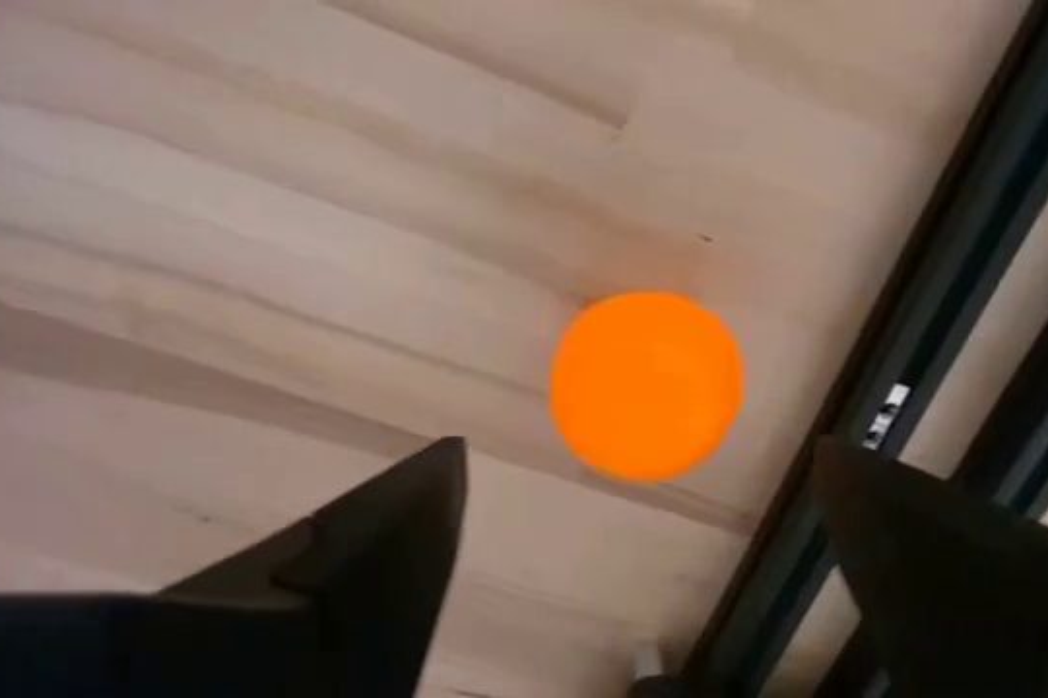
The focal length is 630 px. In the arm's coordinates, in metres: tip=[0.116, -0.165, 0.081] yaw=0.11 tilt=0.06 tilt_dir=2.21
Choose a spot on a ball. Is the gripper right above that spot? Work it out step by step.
Ball: at (649, 384)
Going straight down, the gripper lands at: (639, 361)
Offset right in the picture ~ 0.002 m
Offset up in the picture ~ -0.006 m
Picture right, in the arm's axes = (cos(yaw), sin(yaw)) = (cos(0.11), sin(0.11)) = (0.994, 0.110)
Picture up, in the arm's axes = (-sin(yaw), cos(yaw)) = (-0.110, 0.994)
Move = offset right * picture right + offset up * picture up = 0.002 * (0.994, 0.110) + (-0.006) * (-0.110, 0.994) = (0.003, -0.006) m
New position = tip + move = (0.116, -0.165) + (0.003, -0.006) = (0.119, -0.171) m
Distance to move = sqrt(0.003**2 + (-0.006)**2) = 0.007 m
Lined up (within 0.02 m)? 0.007 < 0.02, so yes
